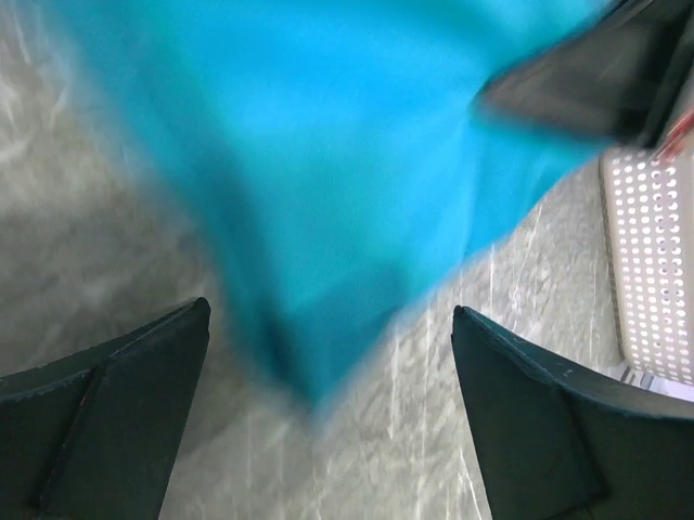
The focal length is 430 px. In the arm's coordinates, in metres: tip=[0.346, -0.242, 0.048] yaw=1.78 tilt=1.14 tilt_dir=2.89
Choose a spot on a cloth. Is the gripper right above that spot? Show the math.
Cloth: pixel (338, 167)
Where the gripper would land: (273, 309)
Error right in the image ≈ 0.031 m
Error up in the image ≈ 0.064 m
Image right, in the arm's axes = (cos(yaw), sin(yaw)) = (cos(1.78), sin(1.78)) = (-0.208, 0.978)
Image up, in the arm's axes = (-sin(yaw), cos(yaw)) = (-0.978, -0.208)
Move = error right × image right + error up × image up = 0.031 × (-0.208, 0.978) + 0.064 × (-0.978, -0.208) = (-0.069, 0.017) m
Target = tip + move = (0.346, -0.242) + (-0.069, 0.017) = (0.277, -0.225) m
Length of the move = √((-0.069)² + 0.017²) = 0.071 m
Lined up (within 0.02 m)? 0.071 ≥ 0.02, so no
